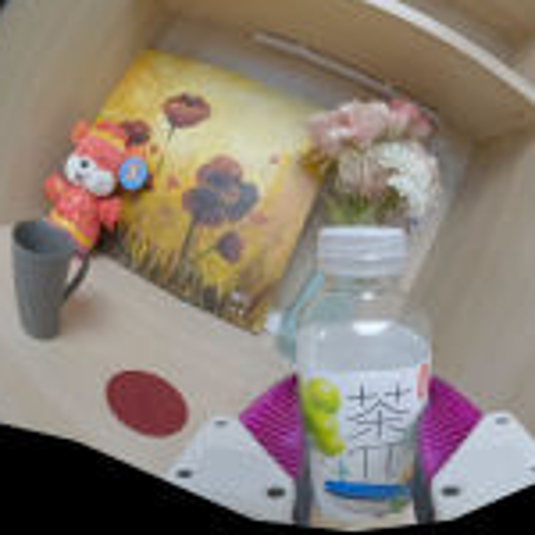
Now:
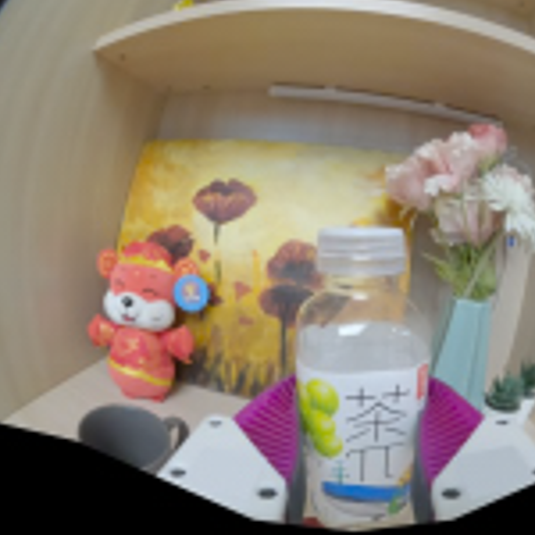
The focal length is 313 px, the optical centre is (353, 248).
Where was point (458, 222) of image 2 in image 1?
[356, 174]
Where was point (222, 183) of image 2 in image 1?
[189, 97]
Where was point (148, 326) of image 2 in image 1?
[91, 188]
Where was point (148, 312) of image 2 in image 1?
[95, 176]
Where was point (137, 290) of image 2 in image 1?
[94, 157]
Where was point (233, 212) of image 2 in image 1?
[189, 121]
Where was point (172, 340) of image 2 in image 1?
[105, 207]
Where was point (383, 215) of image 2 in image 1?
[303, 157]
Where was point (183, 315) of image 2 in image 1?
[121, 189]
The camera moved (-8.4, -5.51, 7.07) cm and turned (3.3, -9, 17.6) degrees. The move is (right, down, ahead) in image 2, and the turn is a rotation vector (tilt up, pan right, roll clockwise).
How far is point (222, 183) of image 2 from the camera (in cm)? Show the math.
Match in image 1: (189, 97)
Lens distortion: too large to triangulate
Depth by eye ≈ 45.4 cm
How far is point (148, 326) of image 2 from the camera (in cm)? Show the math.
Match in image 1: (91, 188)
Lens distortion: too large to triangulate
Depth by eye ≈ 33.4 cm
